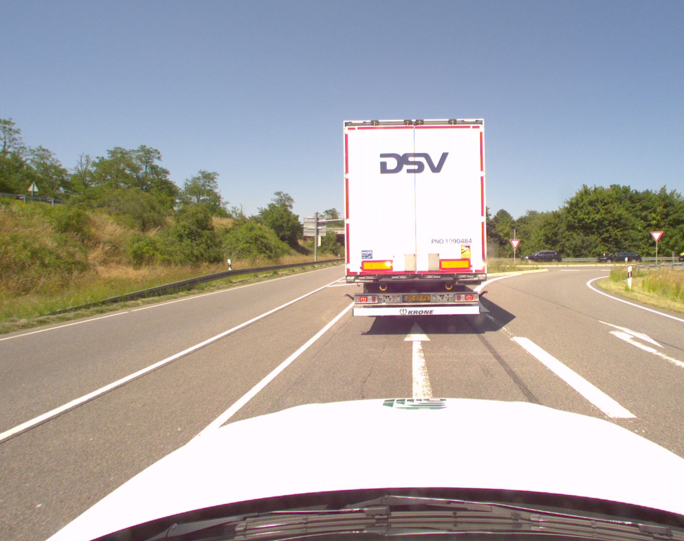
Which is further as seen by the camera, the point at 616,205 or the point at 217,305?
the point at 616,205

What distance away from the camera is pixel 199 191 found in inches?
3246

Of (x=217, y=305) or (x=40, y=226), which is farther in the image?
(x=40, y=226)

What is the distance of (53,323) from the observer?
10.5 m

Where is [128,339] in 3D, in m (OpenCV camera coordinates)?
(-3.84, 1.25, 8.15)

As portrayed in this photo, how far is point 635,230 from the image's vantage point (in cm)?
4422

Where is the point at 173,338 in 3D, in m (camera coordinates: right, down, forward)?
(-3.01, 1.22, 7.95)

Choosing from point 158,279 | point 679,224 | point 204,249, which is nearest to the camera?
point 158,279

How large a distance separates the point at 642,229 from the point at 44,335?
5798cm

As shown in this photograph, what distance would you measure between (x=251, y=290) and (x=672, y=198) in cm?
5452

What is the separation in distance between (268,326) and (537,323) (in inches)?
228

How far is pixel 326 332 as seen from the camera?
7409 mm

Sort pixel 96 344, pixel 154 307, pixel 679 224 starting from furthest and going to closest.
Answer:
pixel 679 224 → pixel 154 307 → pixel 96 344

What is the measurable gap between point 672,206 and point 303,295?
53.8 meters

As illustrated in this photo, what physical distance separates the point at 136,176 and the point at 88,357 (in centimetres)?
6837

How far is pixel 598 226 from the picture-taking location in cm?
4683

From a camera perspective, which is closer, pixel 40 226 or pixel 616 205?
pixel 40 226

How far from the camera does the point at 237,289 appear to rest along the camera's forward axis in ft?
62.0

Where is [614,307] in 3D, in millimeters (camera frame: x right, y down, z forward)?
(7653, 1038, 9798)

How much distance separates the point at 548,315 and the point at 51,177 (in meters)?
54.7

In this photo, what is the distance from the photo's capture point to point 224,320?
390 inches

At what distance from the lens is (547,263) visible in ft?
116

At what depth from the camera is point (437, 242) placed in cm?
716
